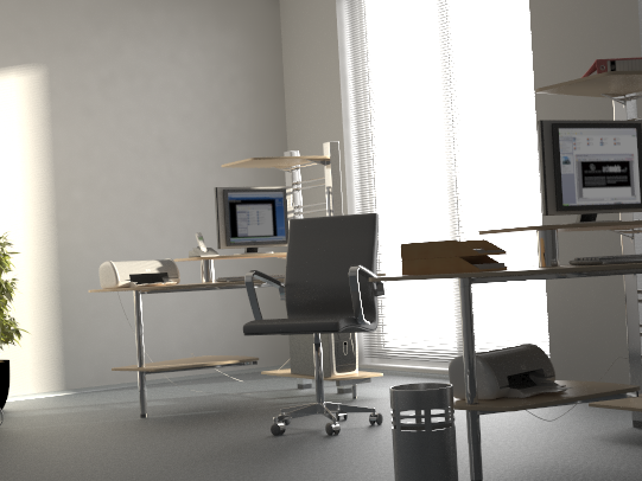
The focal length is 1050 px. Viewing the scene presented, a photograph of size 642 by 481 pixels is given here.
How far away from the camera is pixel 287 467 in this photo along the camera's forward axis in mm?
4132

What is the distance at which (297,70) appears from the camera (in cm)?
841

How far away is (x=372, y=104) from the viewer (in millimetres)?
7736

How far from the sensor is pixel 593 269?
3.40 meters

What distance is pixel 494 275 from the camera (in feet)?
11.3

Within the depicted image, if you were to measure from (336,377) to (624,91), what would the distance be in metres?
2.52

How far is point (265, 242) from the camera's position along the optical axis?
21.4 feet

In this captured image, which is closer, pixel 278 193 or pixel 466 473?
pixel 466 473

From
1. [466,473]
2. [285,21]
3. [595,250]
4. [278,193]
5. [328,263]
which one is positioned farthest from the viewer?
[285,21]

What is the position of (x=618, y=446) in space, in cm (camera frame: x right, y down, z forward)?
(119, 82, 416)

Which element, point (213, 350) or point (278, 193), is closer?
point (278, 193)

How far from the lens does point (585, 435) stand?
14.6 feet

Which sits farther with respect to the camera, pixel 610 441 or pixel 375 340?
pixel 375 340

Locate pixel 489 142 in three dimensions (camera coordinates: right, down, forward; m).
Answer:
(1.10, -0.64, 6.83)

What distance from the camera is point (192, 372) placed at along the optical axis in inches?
314

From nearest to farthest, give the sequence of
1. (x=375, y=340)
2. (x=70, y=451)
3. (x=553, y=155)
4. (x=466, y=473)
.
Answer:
(x=466, y=473)
(x=553, y=155)
(x=70, y=451)
(x=375, y=340)

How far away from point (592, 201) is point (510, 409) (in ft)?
3.61

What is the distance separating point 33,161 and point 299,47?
7.51 feet

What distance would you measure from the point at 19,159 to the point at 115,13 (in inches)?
52.2

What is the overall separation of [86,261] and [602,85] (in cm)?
442

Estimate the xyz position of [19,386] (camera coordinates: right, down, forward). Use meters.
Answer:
(-2.07, 1.01, 7.27)

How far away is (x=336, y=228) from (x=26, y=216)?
9.49 ft

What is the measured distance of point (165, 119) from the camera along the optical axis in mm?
7980
